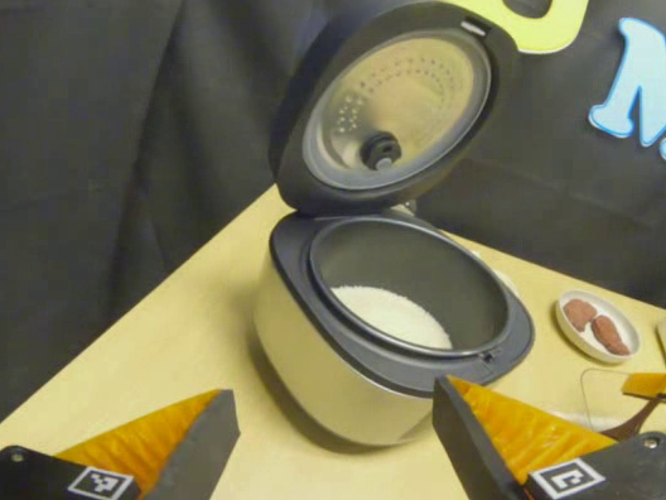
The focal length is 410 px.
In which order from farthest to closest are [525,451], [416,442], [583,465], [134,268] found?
[134,268] → [416,442] → [525,451] → [583,465]

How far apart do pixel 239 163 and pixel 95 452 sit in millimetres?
871

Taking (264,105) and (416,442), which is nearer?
(416,442)

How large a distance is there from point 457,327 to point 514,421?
1.207 feet

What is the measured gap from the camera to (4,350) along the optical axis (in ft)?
2.128

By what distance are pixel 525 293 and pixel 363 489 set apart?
58.5 cm

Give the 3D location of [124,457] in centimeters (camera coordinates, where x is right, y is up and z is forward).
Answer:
(-5.8, -6.8, 8.9)

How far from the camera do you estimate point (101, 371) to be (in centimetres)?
34.8

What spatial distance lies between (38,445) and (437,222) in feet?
2.839

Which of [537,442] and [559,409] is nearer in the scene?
[537,442]

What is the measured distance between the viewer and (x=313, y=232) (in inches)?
16.20

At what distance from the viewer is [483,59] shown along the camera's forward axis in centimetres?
33.5

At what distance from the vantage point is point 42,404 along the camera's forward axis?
281 mm

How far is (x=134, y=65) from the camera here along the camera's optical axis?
0.695m

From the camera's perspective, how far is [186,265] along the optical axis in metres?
0.543

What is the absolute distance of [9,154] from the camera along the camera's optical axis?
524 mm

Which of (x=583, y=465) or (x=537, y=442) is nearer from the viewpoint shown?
(x=583, y=465)

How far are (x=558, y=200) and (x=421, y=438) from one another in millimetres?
712

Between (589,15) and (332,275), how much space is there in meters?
0.841

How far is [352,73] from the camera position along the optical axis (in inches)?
11.79

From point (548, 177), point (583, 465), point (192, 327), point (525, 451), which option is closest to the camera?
point (583, 465)

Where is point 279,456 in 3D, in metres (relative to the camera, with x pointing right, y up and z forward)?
(-0.050, -0.227, 0.340)

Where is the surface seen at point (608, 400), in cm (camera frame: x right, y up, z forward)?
(44.9, -30.0, 51.1)
